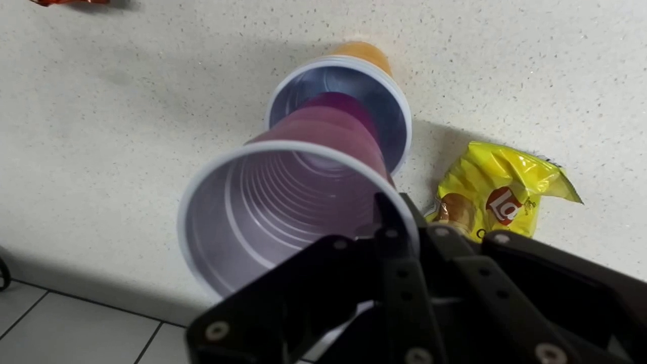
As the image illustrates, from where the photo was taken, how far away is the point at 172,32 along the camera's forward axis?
346mm

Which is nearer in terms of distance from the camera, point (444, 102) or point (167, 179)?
point (444, 102)

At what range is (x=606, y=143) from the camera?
32.3 cm

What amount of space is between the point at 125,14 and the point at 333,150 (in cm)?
33.0

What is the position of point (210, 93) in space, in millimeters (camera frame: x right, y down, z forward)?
(-116, -89, 372)

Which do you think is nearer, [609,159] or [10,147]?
[609,159]

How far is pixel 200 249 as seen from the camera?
0.502ft

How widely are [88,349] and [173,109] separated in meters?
0.427

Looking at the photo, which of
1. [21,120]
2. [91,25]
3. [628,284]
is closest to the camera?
[628,284]

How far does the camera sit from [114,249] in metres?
0.531

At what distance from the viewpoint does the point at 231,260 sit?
166mm

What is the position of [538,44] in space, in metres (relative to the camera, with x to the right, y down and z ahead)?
(0.168, -0.110, 0.294)

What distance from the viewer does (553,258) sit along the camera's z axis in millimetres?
110

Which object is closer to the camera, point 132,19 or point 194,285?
point 132,19

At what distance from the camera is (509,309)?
8.3 cm

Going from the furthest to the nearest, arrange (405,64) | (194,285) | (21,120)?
1. (194,285)
2. (21,120)
3. (405,64)

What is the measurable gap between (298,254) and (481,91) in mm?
270

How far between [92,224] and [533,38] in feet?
1.836

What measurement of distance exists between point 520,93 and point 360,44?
0.142 meters

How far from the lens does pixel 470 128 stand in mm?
340

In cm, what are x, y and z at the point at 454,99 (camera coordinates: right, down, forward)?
(11.4, -7.4, 32.9)

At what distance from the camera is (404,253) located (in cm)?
11.4

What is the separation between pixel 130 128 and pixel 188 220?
1.059 ft
